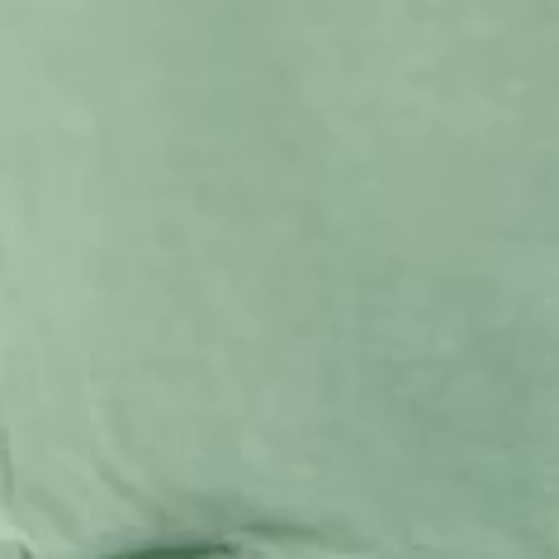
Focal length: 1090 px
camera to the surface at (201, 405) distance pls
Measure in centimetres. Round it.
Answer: 32 centimetres.
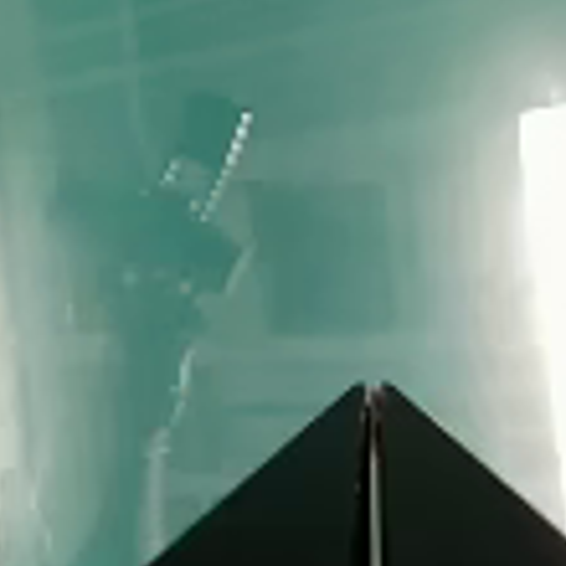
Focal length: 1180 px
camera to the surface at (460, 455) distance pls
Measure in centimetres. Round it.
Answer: 14 centimetres.
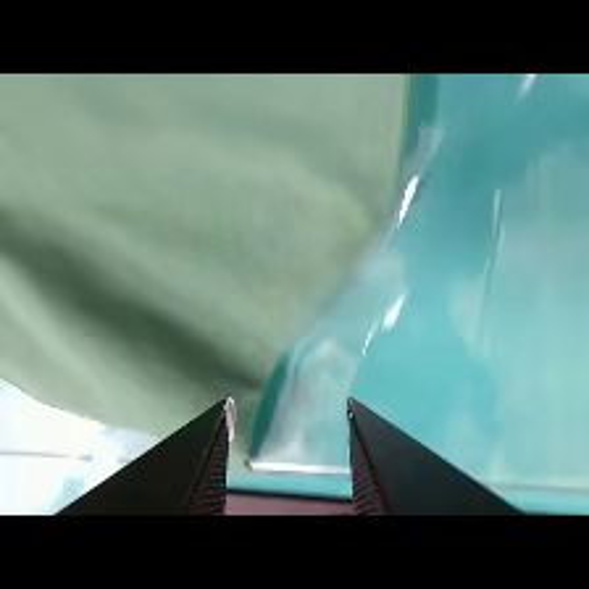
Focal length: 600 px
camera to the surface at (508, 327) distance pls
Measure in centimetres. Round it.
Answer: 25 centimetres.
